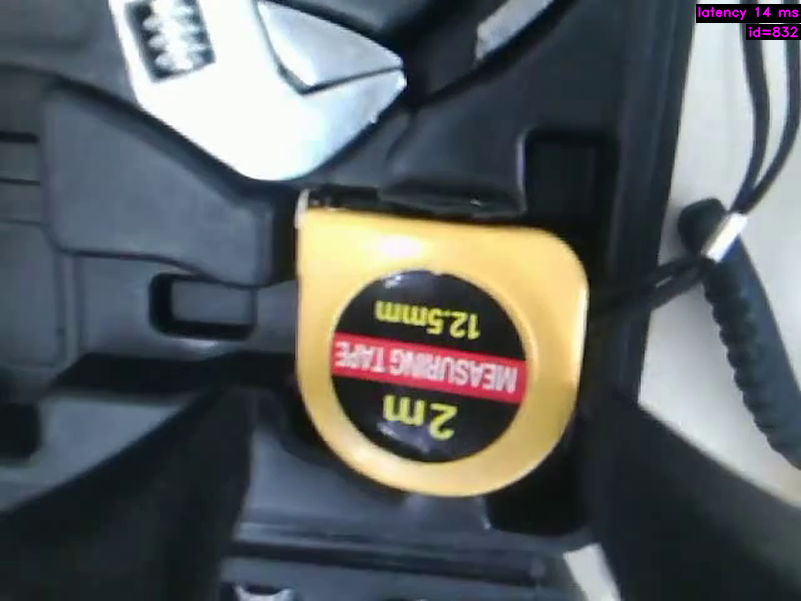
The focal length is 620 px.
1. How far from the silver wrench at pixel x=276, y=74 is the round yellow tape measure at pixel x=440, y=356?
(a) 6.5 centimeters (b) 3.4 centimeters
a
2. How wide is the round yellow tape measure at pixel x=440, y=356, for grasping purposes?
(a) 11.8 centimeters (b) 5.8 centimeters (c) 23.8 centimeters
b
